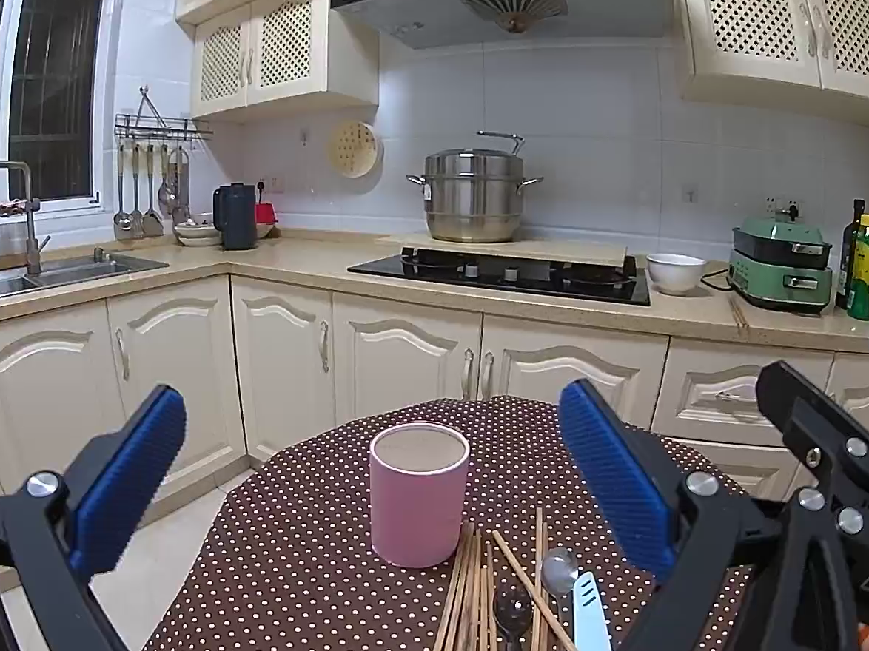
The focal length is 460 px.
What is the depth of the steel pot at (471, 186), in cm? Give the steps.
Physical size ≈ 26.9 cm
Edges: (425, 218), (523, 171)
Size in the image = √((523 − 425)² + (218 − 171)²) = 109 px
Depth = focal length × physical size / size in the image = 460 × 26.9 / 109 = 113.5 cm
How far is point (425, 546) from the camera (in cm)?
29.3
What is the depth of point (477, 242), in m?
1.076
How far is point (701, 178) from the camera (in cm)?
99.6
